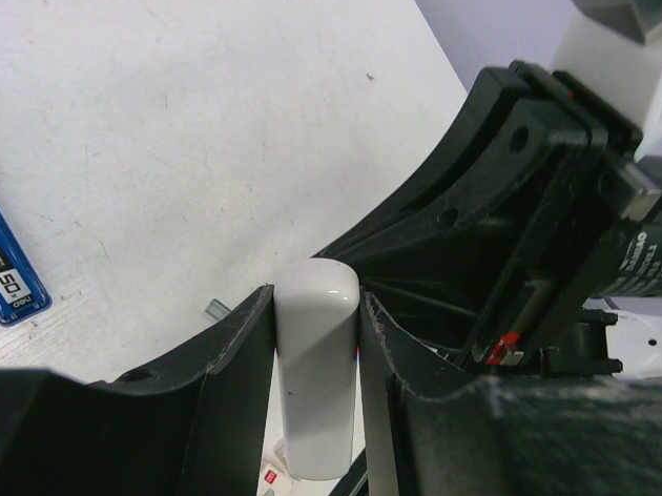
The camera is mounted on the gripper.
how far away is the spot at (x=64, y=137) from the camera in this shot 31.6 centimetres.
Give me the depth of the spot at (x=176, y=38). 38.6 centimetres.
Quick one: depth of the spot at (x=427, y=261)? 15.4 centimetres.
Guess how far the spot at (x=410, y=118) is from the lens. 54.9 centimetres.
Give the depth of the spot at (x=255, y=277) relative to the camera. 37.9 centimetres.
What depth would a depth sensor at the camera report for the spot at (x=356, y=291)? 13.2 centimetres.
